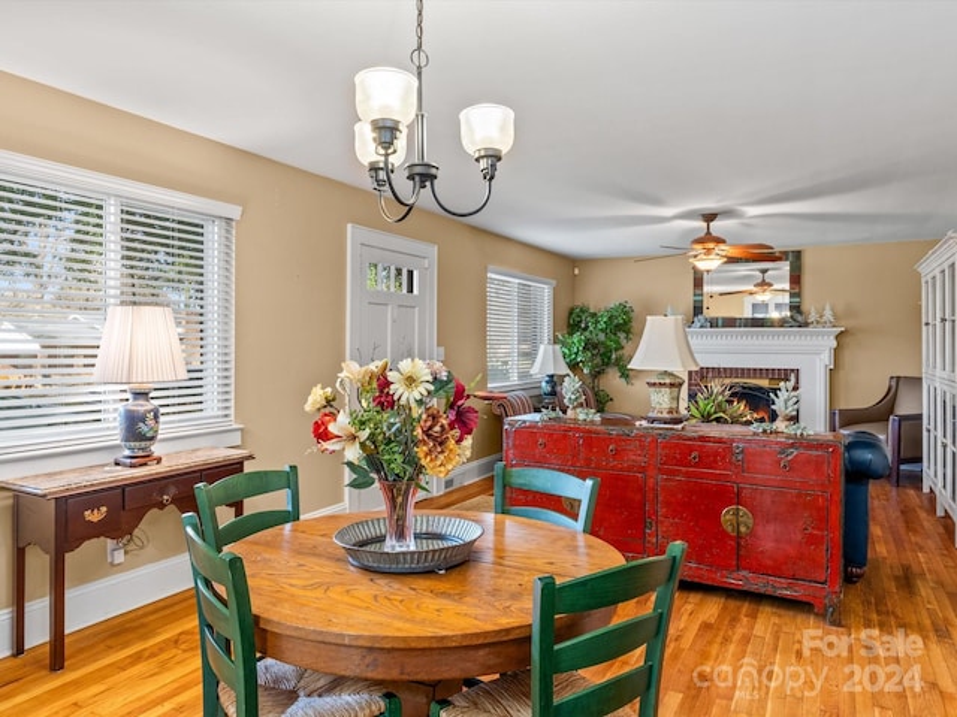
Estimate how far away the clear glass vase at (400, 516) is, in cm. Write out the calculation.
Edge pixels: (398, 480), (398, 551)
True size ≈ 18.4 cm
Size in the image = 551 - 480 = 71 px
Focal length ≈ 660 px
Distance from the camera = focal length * true size / size in the image = 660 * 18.4 / 71 = 171.0 cm
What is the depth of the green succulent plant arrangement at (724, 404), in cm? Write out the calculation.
Edge pixels: (687, 408), (755, 413)
True size ≈ 39.9 cm
Size in the image = sqrt((755 - 687)^2 + (413 - 408)^2) = 68 px
Distance from the camera = focal length * true size / size in the image = 660 * 39.9 / 68 = 387.3 cm
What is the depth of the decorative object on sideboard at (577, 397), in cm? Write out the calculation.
Edge pixels: (571, 373), (584, 420)
True size ≈ 28.1 cm
Size in the image = sqrt((584 - 571)^2 + (420 - 373)^2) = 49 px
Distance from the camera = focal length * true size / size in the image = 660 * 28.1 / 49 = 378.5 cm
